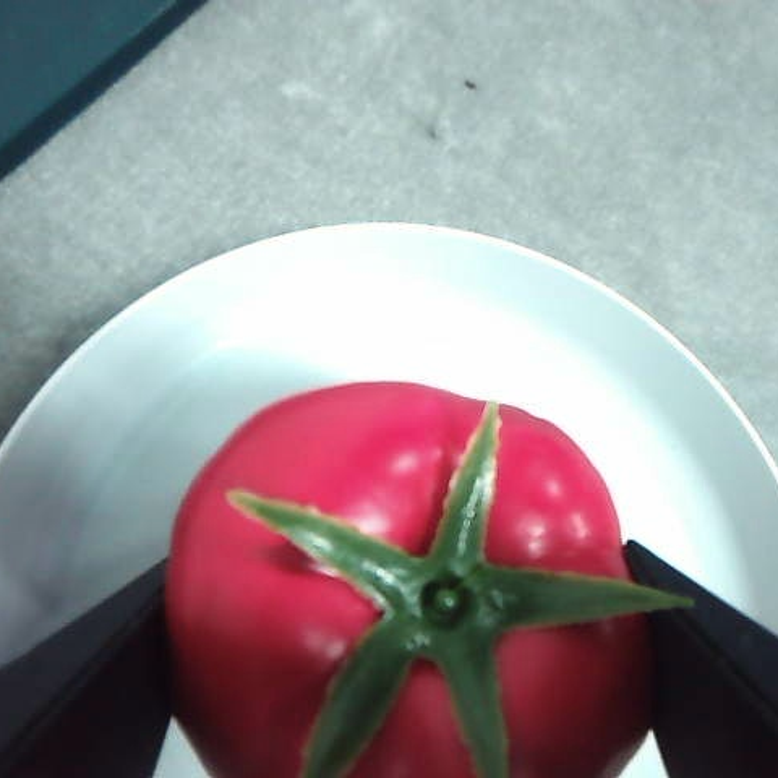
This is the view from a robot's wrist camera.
distance from camera to the green five-pointed stem near column 443, row 598: 10.2cm
gripper lateral delta to the green five-pointed stem near column 443, row 598: right 0.3cm
